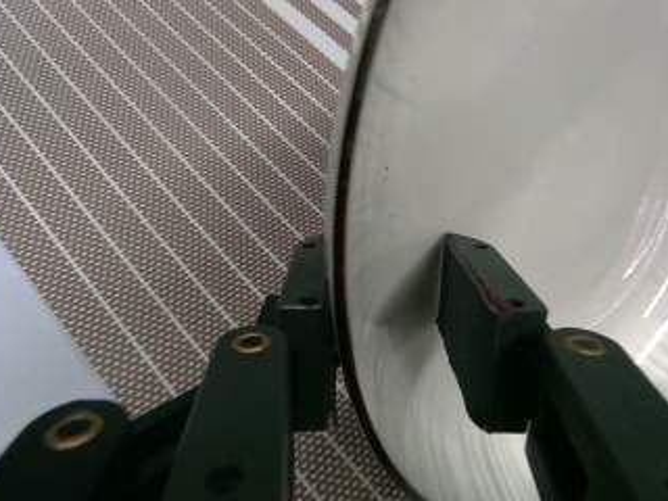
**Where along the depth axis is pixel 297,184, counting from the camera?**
17.5 centimeters

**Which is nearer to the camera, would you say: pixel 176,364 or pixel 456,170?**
Pixel 456,170

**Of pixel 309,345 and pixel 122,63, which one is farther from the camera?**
Pixel 122,63

